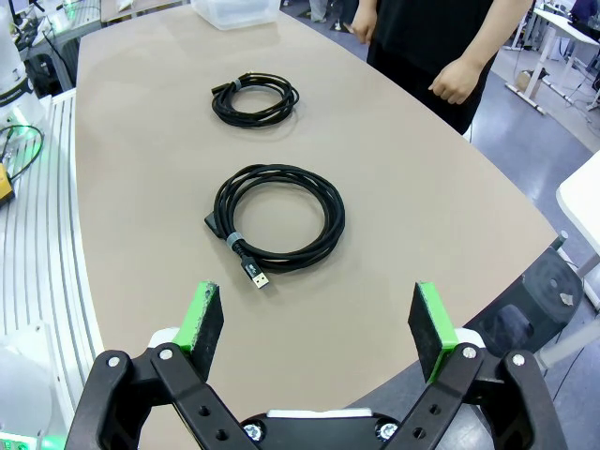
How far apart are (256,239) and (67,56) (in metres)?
2.003

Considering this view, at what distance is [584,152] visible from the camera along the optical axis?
218.5cm

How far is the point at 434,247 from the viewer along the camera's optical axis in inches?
15.22

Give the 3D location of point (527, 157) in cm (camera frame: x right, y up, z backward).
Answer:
(159.7, 54.2, -197.4)

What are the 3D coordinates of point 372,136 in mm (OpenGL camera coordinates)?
(111, 153, -503)

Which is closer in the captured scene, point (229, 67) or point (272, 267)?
point (272, 267)

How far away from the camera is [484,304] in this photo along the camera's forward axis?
1.131 feet

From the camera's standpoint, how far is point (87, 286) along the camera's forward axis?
0.480 metres

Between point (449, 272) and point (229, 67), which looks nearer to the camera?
point (449, 272)

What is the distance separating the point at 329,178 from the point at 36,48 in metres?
1.928

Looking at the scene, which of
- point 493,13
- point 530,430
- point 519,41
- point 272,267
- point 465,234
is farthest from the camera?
point 519,41

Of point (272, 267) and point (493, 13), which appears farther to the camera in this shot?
point (493, 13)

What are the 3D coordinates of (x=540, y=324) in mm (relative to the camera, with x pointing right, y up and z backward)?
(774, -292, -874)

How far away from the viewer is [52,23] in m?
1.169

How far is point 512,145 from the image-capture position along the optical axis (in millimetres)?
2035

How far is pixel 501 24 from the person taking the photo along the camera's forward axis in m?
0.536

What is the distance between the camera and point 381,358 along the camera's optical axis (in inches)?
12.10

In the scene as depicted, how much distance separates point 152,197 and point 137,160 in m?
0.086

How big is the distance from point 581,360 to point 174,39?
203.0cm

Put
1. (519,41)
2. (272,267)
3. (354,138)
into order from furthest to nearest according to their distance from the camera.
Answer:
1. (519,41)
2. (354,138)
3. (272,267)

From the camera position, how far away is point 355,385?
0.291 m

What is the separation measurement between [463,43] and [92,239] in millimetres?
871

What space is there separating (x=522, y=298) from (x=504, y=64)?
3.417 m
